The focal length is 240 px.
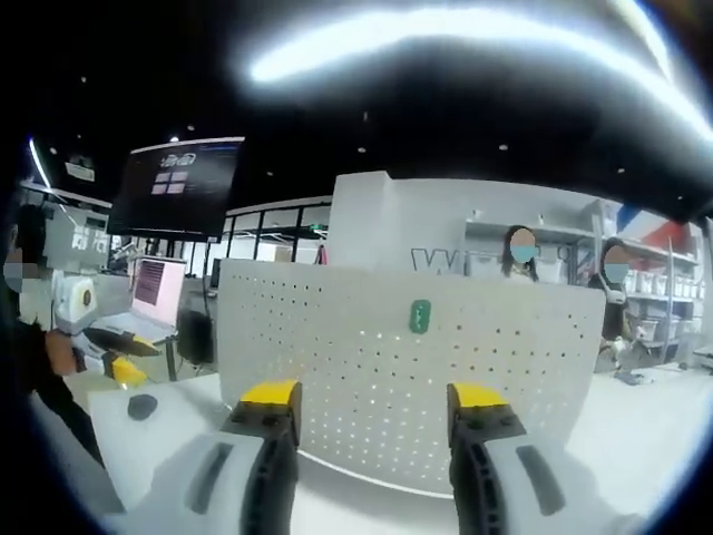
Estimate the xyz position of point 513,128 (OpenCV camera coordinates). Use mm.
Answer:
(1480, -1493, 1751)

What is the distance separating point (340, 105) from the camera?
1938mm

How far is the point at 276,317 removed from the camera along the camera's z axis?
1.254 ft

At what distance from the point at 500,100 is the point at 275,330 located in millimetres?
2433

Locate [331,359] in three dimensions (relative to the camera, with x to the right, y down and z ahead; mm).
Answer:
(-57, 130, 336)

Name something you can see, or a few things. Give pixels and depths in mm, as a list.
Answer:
- dark screen (178,184): 530 mm
- plate (490,368): 255 mm

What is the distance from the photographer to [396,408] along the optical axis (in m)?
0.293

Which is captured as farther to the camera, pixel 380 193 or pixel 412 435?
pixel 380 193

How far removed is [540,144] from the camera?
70.04 inches

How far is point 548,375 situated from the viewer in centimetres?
22.1

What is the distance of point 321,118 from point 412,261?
1977mm

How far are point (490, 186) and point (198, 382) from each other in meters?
3.163

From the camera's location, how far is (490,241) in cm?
230.2

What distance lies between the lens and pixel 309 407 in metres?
0.346

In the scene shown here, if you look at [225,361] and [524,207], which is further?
[524,207]

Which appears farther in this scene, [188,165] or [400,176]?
[400,176]

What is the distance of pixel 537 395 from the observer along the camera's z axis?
223 mm

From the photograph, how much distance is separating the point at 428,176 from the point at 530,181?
4.646ft
